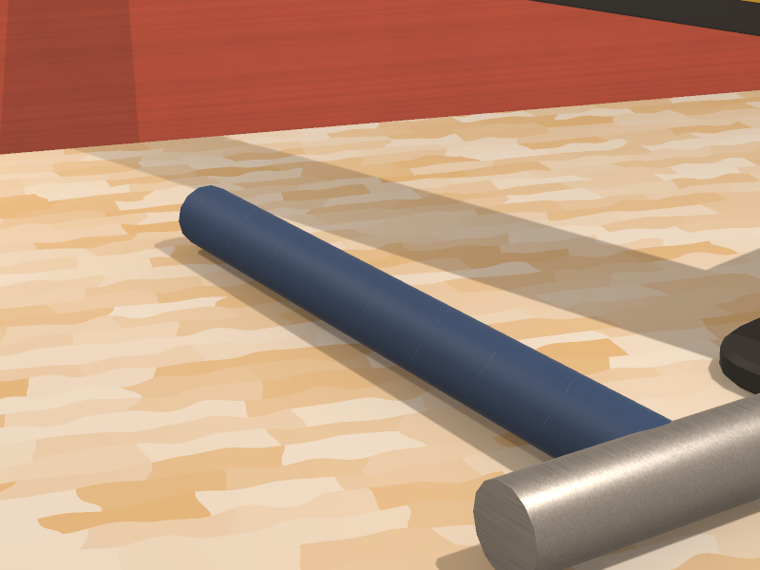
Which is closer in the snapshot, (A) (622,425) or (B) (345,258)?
(A) (622,425)

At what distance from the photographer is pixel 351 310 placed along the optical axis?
53.6 cm

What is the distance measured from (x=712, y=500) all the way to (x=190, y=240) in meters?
0.289

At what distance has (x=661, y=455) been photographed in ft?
1.352

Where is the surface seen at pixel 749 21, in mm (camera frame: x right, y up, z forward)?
(129, 92, 566)

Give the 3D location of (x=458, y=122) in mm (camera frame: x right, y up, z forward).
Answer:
(40, 84, 832)

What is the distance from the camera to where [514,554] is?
1.306 ft

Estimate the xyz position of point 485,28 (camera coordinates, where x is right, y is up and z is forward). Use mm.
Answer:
(59, 142, 895)

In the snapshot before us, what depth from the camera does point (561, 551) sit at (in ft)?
1.292

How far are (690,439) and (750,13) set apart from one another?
0.204m

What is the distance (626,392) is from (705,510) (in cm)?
9.3

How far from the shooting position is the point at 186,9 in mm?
851

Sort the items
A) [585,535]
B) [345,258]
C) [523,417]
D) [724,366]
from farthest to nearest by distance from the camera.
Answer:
1. [345,258]
2. [724,366]
3. [523,417]
4. [585,535]

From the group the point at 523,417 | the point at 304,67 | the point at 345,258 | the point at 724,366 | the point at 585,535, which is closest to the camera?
the point at 585,535

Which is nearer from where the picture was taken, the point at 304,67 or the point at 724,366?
the point at 724,366

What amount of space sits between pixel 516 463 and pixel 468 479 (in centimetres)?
1.7

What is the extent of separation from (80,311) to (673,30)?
0.461 metres

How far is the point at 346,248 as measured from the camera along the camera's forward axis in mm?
647

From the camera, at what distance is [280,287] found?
1.896ft

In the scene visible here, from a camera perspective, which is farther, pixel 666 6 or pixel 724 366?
pixel 666 6

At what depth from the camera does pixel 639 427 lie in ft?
1.404

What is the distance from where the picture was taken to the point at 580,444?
439 mm

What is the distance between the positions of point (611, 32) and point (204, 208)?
14.40 inches
